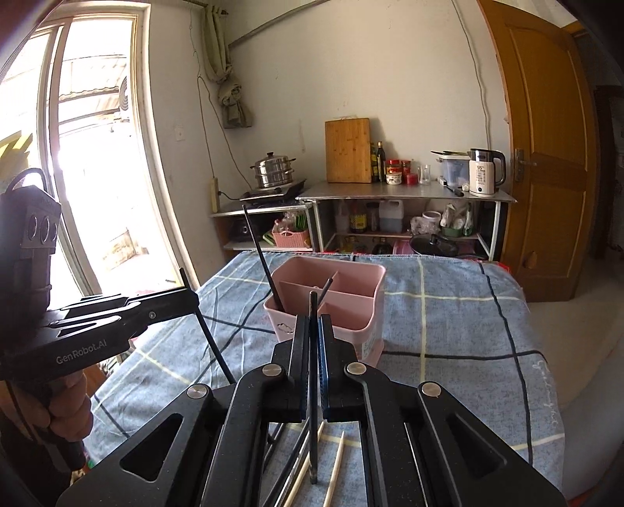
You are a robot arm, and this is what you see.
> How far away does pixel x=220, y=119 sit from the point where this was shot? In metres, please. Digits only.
1.423
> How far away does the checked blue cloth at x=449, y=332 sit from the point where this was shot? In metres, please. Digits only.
0.331
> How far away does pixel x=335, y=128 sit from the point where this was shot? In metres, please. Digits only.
1.396
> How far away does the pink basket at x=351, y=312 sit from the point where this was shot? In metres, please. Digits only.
0.294
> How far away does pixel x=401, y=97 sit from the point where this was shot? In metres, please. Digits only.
1.167
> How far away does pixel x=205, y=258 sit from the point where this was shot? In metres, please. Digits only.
1.500
